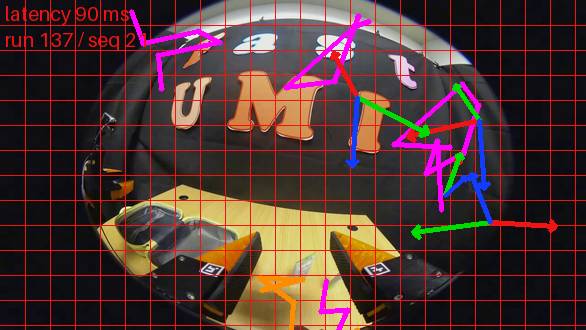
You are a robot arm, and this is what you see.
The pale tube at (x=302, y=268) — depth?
About 26.4cm

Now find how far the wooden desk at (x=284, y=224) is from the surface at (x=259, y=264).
About 25.0cm

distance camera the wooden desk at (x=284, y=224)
About 59.4cm

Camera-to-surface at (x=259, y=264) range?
About 36.0cm

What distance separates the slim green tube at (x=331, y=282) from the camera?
About 27.2cm

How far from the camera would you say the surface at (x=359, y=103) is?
About 48.2cm

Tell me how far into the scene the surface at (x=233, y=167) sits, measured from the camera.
About 64.6cm

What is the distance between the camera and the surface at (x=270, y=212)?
About 67.5cm

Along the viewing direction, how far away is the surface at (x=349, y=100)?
About 48.1cm

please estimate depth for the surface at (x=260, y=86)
About 48.5cm

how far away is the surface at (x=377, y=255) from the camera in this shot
About 8.7cm

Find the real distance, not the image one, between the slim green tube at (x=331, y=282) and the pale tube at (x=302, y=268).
About 10.2cm

